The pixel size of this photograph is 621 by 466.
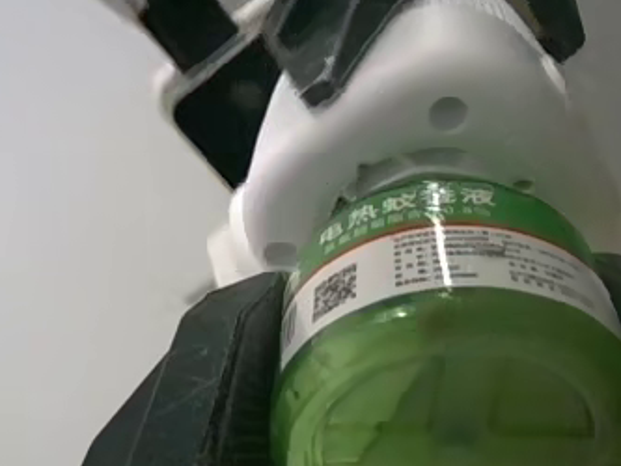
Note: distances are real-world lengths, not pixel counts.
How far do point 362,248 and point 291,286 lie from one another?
1.5 centimetres

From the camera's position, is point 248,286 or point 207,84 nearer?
point 248,286

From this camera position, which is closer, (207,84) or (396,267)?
(396,267)

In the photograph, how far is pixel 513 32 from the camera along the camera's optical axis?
10.3cm

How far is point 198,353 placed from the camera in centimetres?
8.0

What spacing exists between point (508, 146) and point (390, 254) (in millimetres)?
32

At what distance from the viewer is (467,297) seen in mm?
71

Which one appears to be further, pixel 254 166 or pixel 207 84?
pixel 207 84

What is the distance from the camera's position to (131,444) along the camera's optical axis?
0.225 ft

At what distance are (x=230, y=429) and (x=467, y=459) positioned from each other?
0.090 feet

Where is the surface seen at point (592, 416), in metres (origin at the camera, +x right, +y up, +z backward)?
(0.030, -0.020, -0.076)

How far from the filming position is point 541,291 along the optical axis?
73 mm

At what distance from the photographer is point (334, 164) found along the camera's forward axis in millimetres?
101

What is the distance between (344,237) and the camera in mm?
87

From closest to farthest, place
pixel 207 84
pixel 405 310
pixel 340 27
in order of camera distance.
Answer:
1. pixel 405 310
2. pixel 340 27
3. pixel 207 84

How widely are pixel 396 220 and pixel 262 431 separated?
0.03 metres

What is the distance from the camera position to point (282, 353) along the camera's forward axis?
8.5 cm

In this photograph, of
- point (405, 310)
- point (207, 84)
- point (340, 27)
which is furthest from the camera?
point (207, 84)

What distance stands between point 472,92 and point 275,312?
0.04 metres

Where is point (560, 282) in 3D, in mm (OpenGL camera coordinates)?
(26, -5, -75)

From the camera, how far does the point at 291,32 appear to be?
0.11 metres

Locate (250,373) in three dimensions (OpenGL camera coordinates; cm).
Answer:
(-0.6, -1.5, -8.1)
